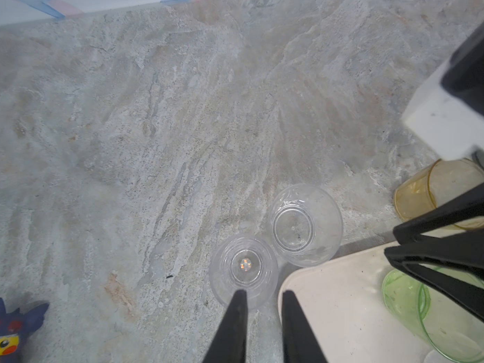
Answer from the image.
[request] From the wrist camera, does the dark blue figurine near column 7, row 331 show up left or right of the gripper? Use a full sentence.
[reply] To grasp the dark blue figurine near column 7, row 331, the jaws have to slide left.
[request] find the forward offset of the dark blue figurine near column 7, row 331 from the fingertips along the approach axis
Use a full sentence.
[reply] The forward distance from the fingertips along the tool axis to the dark blue figurine near column 7, row 331 is 80 mm.
